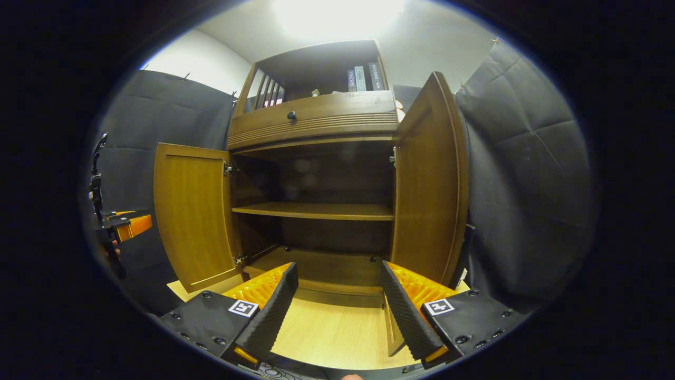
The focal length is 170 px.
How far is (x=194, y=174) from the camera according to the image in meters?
0.361

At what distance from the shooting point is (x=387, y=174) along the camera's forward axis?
0.687m

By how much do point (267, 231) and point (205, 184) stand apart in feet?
1.262

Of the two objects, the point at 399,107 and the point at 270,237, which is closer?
the point at 270,237

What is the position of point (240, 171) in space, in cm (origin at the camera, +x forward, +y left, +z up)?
(55.5, 37.1, 9.8)

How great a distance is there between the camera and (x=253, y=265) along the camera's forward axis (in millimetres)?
543

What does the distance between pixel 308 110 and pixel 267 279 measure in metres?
0.480

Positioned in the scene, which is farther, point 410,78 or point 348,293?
point 410,78

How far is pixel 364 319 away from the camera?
0.362 meters

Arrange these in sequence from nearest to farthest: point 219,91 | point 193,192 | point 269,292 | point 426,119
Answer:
point 269,292
point 426,119
point 193,192
point 219,91

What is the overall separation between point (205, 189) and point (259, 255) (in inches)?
15.32

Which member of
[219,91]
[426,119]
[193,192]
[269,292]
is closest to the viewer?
[269,292]

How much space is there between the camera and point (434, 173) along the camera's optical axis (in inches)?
6.65

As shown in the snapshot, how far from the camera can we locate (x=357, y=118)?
1.324 ft

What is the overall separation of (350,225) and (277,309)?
27.02 inches

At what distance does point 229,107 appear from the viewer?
3.784ft

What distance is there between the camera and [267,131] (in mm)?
457

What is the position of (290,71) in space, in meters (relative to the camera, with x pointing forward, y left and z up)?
(0.661, 0.263, 0.758)

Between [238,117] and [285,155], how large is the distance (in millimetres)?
264

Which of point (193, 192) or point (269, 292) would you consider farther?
point (193, 192)

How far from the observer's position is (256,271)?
1.657 feet

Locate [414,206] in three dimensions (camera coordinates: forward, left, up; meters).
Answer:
(0.254, -0.123, -0.023)

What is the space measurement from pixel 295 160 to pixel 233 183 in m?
0.326
